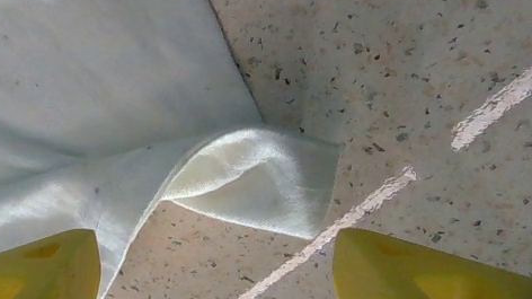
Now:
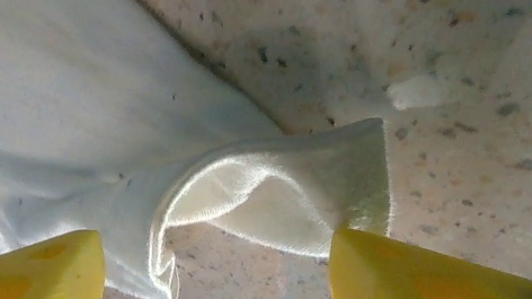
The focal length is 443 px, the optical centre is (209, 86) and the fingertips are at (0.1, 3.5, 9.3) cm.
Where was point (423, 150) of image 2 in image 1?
[350, 163]
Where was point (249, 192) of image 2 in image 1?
[246, 168]
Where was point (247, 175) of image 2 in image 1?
[253, 151]
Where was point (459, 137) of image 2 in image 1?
[373, 154]
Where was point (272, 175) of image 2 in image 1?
[271, 155]
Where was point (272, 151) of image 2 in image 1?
[281, 132]
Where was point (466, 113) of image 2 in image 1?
[380, 136]
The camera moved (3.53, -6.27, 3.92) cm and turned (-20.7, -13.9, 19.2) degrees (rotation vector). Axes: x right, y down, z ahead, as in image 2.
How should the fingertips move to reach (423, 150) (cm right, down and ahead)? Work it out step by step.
Same point in image 1: (350, 163)
Lens distortion: small
Without the rotation = (350, 163) rotated by (20.7, 13.9, -19.2) degrees = (477, -76)
Shift in y = -76 − 150 = -226 px
Pixels from centre = -76 − 86 = -162 px
Depth = (focal length × move down − pixels from centre × move ahead) / shift = (443 × (-6.27) − (-162) × 3.92) / (-226) = (-2777.61 − (-635.04)) / (-226) = -2142.57 / (-226) = 9.5 cm
Right of the camera = (x − centre x) × depth / focal length = (423 − 209) × 9.5 / 443 = 4.6 cm
Down from the camera = (y − centre y) × depth / focal length = (150 − 86) × 9.5 / 443 = 1.4 cm
Offset = (right, down, depth) − fingertips = (4.6, 1.4, 9.5) − (0.1, 3.5, 9.3) = (4.5, -2.1, 0.2) cm
Would the fingertips close on that exact spot? maybe
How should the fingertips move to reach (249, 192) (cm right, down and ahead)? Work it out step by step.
Same point in image 1: (246, 168)
Lens distortion: small
Without the rotation = (246, 168) rotated by (20.7, 13.9, -19.2) degrees = (357, -28)
Shift in y = -28 − 192 = -220 px
Pixels from centre = -28 − 86 = -114 px
Depth = (focal length × move down − pixels from centre × move ahead) / shift = (443 × (-6.27) − (-114) × 3.92) / (-220) = (-2777.61 − (-446.88)) / (-220) = -2330.73 / (-220) = 10.6 cm
Right of the camera = (x − centre x) × depth / focal length = (249 − 209) × 10.6 / 443 = 1.0 cm
Down from the camera = (y − centre y) × depth / focal length = (192 − 86) × 10.6 / 443 = 2.5 cm
Offset = (right, down, depth) − fingertips = (1.0, 2.5, 10.6) − (0.1, 3.5, 9.3) = (0.9, -1.0, 1.3) cm
Would the fingertips close on that exact spot? no
